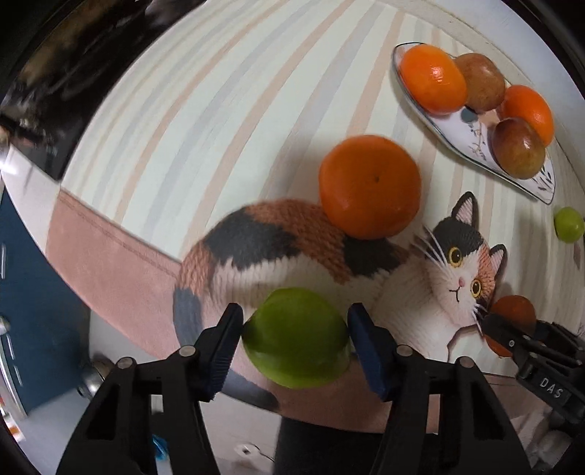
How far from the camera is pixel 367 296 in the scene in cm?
14.6

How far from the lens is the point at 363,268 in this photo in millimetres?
147

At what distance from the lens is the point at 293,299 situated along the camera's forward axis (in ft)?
0.368

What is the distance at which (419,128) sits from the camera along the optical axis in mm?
154

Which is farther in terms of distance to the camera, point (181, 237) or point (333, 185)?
point (181, 237)

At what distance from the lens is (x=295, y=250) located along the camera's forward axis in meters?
0.148

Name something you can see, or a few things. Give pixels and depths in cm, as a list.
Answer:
- cat-print mat [121,270]: 14.6 cm
- loose orange [369,186]: 10.4 cm
- green fruit [296,337]: 10.0 cm

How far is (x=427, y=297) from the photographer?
14.6 centimetres

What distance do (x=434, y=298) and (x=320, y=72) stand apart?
216 millimetres

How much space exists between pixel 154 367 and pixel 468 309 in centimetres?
21.9

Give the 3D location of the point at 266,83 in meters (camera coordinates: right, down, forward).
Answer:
(-0.024, -0.143, 0.156)

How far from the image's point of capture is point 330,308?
4.51 inches

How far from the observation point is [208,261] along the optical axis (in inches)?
5.80

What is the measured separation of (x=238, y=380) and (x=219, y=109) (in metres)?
0.214

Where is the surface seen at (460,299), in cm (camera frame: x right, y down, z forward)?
(13.8, 4.2, 14.5)

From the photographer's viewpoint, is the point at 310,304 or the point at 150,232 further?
the point at 150,232

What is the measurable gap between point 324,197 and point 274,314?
66 millimetres
